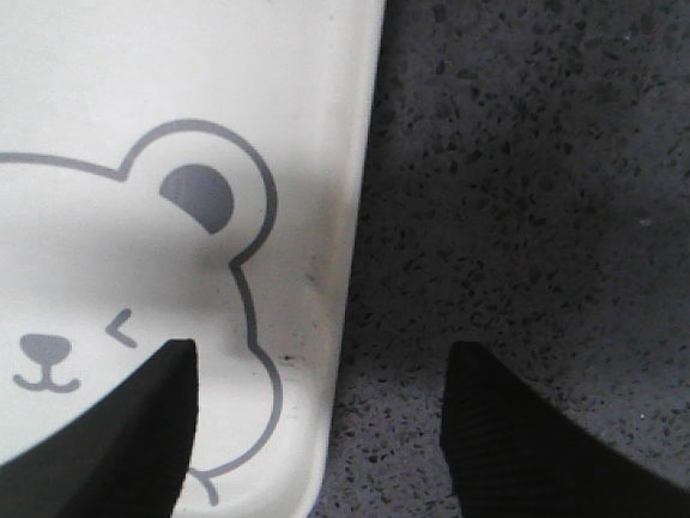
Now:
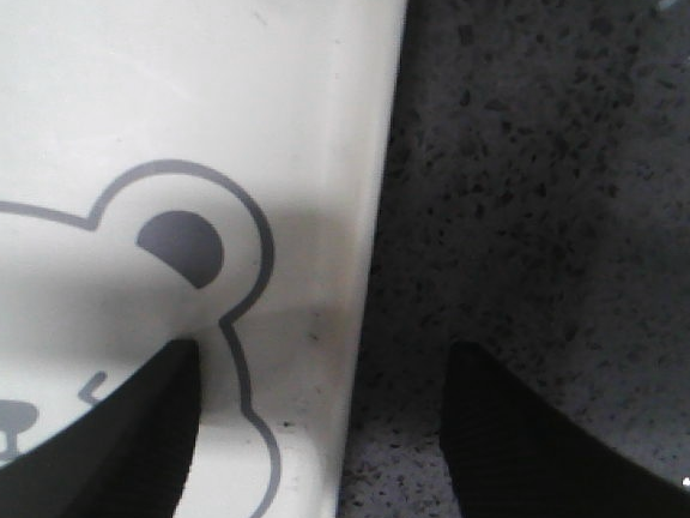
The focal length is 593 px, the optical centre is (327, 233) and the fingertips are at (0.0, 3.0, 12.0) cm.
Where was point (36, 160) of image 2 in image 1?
[76, 119]
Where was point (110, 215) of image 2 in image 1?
[138, 167]
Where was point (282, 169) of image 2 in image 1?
[283, 128]
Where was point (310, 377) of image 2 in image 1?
[308, 315]
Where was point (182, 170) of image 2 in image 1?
[200, 129]
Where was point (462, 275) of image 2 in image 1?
[440, 224]
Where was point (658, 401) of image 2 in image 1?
[614, 339]
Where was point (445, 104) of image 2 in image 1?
[422, 73]
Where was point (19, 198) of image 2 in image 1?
[61, 152]
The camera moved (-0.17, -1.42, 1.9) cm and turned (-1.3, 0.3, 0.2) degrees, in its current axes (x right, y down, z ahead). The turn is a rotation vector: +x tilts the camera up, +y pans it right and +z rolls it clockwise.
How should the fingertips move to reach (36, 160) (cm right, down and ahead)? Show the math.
Same point in image 1: (76, 119)
Lens distortion: small
Corrected for the turn = (76, 119) rotated by (1.3, -0.3, -0.2) degrees = (71, 106)
Disparity in y = 106 - 160 = -54 px
Pixels from centre = 106 - 233 = -127 px
Depth = (focal length × move down - pixels from centre × move ahead) / disparity = (593 × (-1.42) - (-127) × 1.9) / (-54) = (-842.06 - (-241.3)) / (-54) = -600.76 / (-54) = 11.1 cm
Right of the camera = (x - centre x) × depth / focal length = (36 - 327) × 11.1 / 593 = -5.4 cm
Down from the camera = (y - centre y) × depth / focal length = (160 - 233) × 11.1 / 593 = -1.4 cm
From the fingertips = (right, down, depth) - fingertips = (-5.4, -1.4, 11.1) - (0.0, 3.0, 12.0) = (-5.4, -4.4, -0.9) cm
Between the fingers? no
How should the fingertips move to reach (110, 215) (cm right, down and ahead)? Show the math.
Same point in image 1: (138, 167)
Lens distortion: small
Corrected for the turn = (138, 167) rotated by (1.3, -0.3, -0.2) degrees = (134, 154)
Disparity in y = 154 - 215 = -61 px
Pixels from centre = 154 - 233 = -79 px
Depth = (focal length × move down - pixels from centre × move ahead) / disparity = (593 × (-1.42) - (-79) × 1.9) / (-61) = (-842.06 - (-150.1)) / (-61) = -691.96 / (-61) = 11.3 cm
Right of the camera = (x - centre x) × depth / focal length = (110 - 327) × 11.3 / 593 = -4.1 cm
Down from the camera = (y - centre y) × depth / focal length = (215 - 233) × 11.3 / 593 = -0.3 cm
From the fingertips = (right, down, depth) - fingertips = (-4.1, -0.3, 11.3) - (0.0, 3.0, 12.0) = (-4.1, -3.3, -0.7) cm
Between the fingers? no
